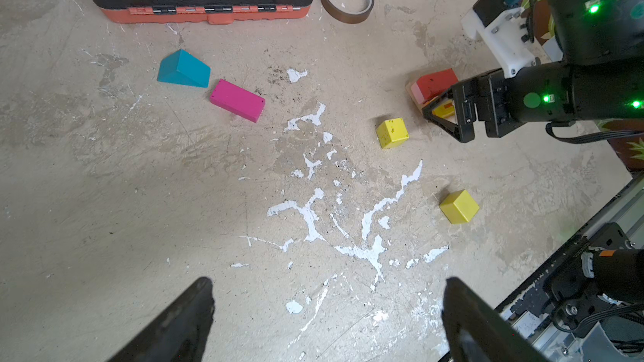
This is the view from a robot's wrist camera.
Q: Pushing the red block seen at (434,83) from its right side in the image, would it travel toward the edge or the middle of the photo?
A: the middle
Q: Wiping the photo from its right edge toward its left edge, which gets reached sooner, the red block seen at (434,83) or the pink block seen at (231,97)?
A: the red block
Q: To close the horizontal gap between the cube seen at (459,206) and the gripper by moving only the cube seen at (459,206), should it be shifted left or right?
A: left
Q: In a top-to-bottom list of what's in the photo, would the cube seen at (459,206) be placed after the red block seen at (434,83)?
A: yes
Q: If the photo were rotated 90 degrees clockwise, which would be further right: the red block seen at (434,83) or the cube seen at (459,206)?
A: the red block
